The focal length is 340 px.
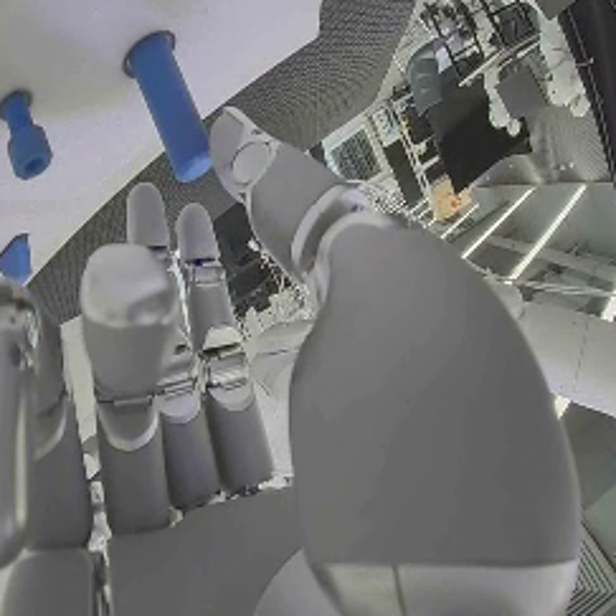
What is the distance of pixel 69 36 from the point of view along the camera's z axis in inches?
2.88

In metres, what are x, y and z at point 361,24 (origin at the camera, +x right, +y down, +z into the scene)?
(0.043, -0.173, 0.224)

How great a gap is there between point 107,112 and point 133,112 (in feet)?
0.058

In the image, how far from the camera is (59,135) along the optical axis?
10.8cm

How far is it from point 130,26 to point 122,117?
0.053 m

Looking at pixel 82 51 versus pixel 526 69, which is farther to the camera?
pixel 526 69

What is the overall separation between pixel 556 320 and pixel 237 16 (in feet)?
1.508

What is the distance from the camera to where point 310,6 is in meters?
0.161

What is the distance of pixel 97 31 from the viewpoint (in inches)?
3.14

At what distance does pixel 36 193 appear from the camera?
0.129 meters

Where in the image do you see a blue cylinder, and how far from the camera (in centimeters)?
(168, 105), 10.3 centimeters

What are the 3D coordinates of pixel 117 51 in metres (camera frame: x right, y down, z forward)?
(-0.066, -0.072, 0.094)

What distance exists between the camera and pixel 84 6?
68mm

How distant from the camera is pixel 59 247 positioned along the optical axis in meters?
0.215

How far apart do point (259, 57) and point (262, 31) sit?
0.085ft

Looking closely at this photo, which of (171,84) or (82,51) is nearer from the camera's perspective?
(82,51)

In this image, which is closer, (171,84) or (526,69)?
(171,84)

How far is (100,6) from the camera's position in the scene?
73 mm
